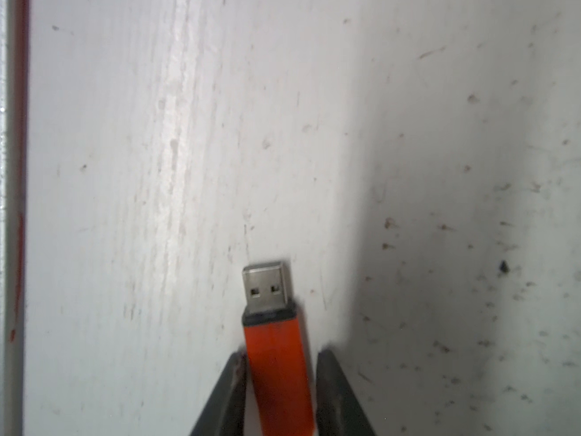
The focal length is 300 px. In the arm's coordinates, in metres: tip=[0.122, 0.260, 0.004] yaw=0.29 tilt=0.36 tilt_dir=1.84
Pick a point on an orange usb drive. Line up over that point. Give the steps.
Orange usb drive: at (279, 375)
Going straight down, the gripper lands at: (282, 367)
Offset right in the image ≈ -0.001 m
Offset up in the image ≈ 0.001 m
Image right, in the arm's axes = (cos(yaw), sin(yaw)) = (cos(0.29), sin(0.29)) = (0.958, 0.286)
Image up, in the arm's axes = (-sin(yaw), cos(yaw)) = (-0.286, 0.958)
Move = offset right × image right + offset up × image up = -0.001 × (0.958, 0.286) + 0.001 × (-0.286, 0.958) = (-0.001, 0.001) m
New position = tip + move = (0.122, 0.260) + (-0.001, 0.001) = (0.121, 0.261) m
Length of the move = √((-0.001)² + 0.001²) = 0.001 m
Lined up already (within 0.02 m)? 0.001 < 0.02, so yes
